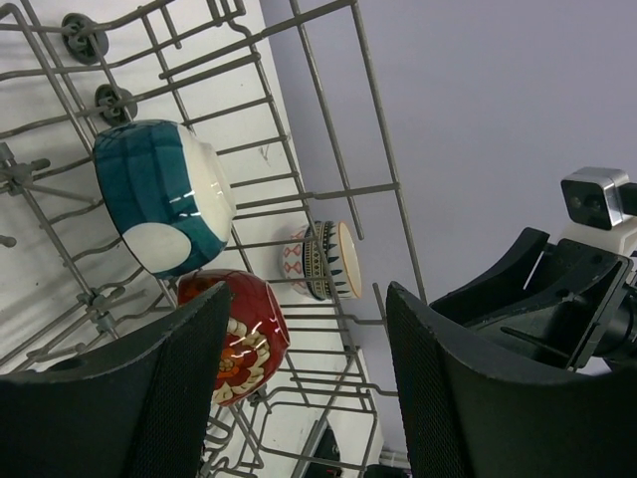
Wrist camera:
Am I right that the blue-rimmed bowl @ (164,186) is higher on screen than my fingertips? Yes.
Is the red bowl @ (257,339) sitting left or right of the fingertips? For the red bowl @ (257,339), it's left.
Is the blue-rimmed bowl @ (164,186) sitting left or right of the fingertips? For the blue-rimmed bowl @ (164,186), it's left.
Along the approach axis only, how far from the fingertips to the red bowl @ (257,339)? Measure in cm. Around 6.1 centimetres forward.
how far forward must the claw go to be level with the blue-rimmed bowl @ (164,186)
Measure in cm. Looks like 10.2 centimetres.
